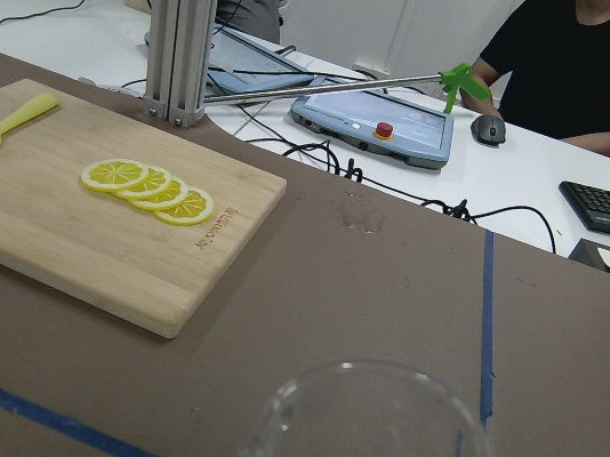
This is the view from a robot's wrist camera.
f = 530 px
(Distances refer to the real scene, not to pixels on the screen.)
Operator: What is the distance between the spot at pixel [506, 354] and the spot at pixel [242, 61], measured point to point? Reply in plain English.
Robot: Close to 799 mm.
Operator: Compute the norm of the vector from the spot at pixel [73, 118] to the spot at pixel [435, 46]. Reply in plain English.
Robot: Around 2080 mm.
Operator: Camera distance of the spot at pixel [73, 118]? Reply in plain English.
Robot: I'd say 564 mm.
Operator: What is the depth value of the spot at pixel [430, 47]? Reply in plain English.
Robot: 2347 mm from the camera.
Operator: What's the range from the camera to the spot at pixel [506, 354]? Reply in plain English.
Robot: It's about 462 mm away.
Operator: Which is at less depth: the spot at pixel [435, 46] or the spot at pixel [377, 360]? Reply in plain English.
Robot: Looks like the spot at pixel [377, 360].
